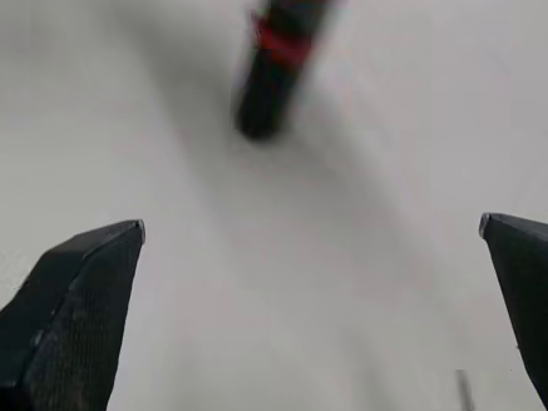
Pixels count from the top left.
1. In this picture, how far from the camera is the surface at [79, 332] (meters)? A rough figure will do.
Approximately 0.07 m.
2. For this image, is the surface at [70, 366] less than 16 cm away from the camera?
yes
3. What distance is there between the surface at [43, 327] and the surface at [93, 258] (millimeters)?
About 16 mm apart.
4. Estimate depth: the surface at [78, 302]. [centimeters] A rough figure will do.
Roughly 7 cm.
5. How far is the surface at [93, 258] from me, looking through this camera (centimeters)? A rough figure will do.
I'd estimate 7 cm.
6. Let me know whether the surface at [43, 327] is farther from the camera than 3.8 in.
no
